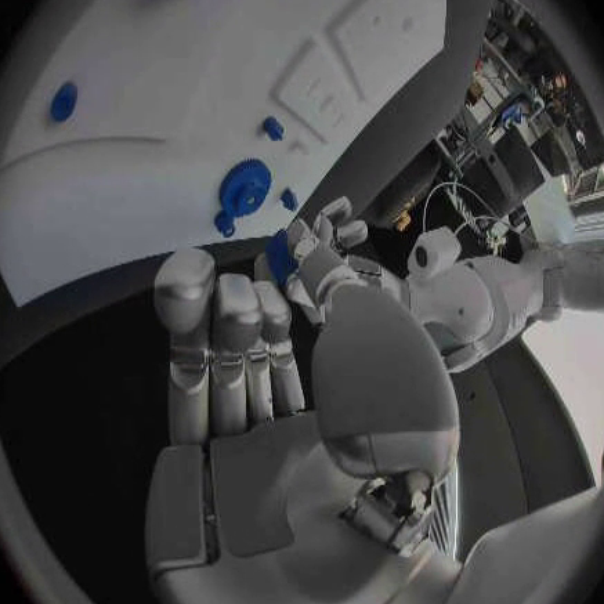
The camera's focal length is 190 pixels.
How far is the blue gear @ (x=245, y=190) from where the picture was taken in centimeters? Write numbers in words. Answer: seventeen centimetres
Work out how far the spot at pixel (x=224, y=230) is from the camera's viewpoint. Give it in centimeters. Write numbers in words. Answer: twenty centimetres
Is the spot at pixel (x=362, y=169) further back in the scene than the spot at pixel (x=354, y=102)? Answer: yes
